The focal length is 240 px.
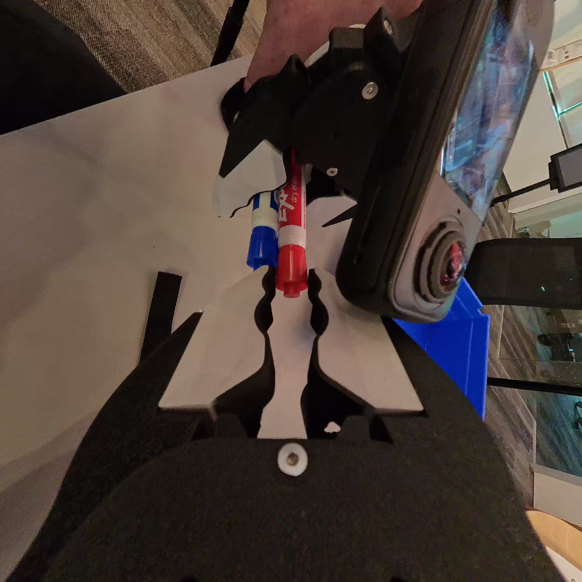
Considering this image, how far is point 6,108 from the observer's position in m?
0.227

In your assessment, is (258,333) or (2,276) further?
(2,276)

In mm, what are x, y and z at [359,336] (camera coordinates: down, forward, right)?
(15, 84, 23)

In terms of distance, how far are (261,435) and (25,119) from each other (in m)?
0.400

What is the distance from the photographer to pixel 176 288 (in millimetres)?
238

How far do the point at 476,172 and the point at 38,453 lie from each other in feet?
0.984

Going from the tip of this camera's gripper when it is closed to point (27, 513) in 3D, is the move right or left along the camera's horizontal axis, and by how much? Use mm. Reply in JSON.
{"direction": "left", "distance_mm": 181}

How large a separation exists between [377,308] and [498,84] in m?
0.077

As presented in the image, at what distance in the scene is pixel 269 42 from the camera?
0.110m

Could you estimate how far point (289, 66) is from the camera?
0.094 m

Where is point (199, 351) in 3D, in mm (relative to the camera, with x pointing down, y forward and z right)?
(19, 76, -29)

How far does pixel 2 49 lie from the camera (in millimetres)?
224

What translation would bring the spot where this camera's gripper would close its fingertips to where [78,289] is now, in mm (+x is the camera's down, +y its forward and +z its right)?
(9, 59, -176)

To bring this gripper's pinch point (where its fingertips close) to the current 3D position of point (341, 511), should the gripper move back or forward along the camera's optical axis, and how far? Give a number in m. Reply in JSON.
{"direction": "back", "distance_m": 0.100}

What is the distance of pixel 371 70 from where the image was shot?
8.5cm

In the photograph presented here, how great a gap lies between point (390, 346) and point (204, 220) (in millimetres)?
253

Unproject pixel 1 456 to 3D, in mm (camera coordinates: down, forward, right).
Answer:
(112, 164, -195)

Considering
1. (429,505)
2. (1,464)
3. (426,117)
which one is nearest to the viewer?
(429,505)

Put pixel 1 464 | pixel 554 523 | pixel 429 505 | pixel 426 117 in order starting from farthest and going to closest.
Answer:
pixel 554 523, pixel 1 464, pixel 426 117, pixel 429 505

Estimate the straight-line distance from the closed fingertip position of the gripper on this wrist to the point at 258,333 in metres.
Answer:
0.065

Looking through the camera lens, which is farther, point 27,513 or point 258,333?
point 27,513

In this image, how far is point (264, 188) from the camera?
151 mm

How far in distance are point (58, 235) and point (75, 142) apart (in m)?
0.087

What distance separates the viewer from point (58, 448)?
0.181 metres

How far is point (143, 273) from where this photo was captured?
0.231 m

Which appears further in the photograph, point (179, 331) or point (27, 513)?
point (27, 513)

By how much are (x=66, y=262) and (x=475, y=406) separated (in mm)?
555
